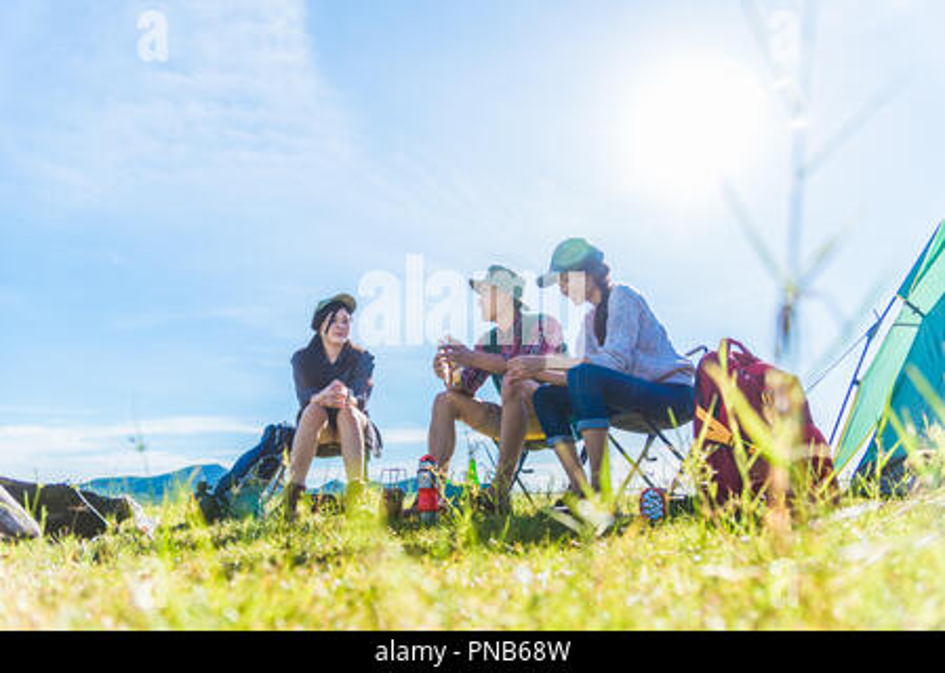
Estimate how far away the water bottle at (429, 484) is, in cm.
410.9
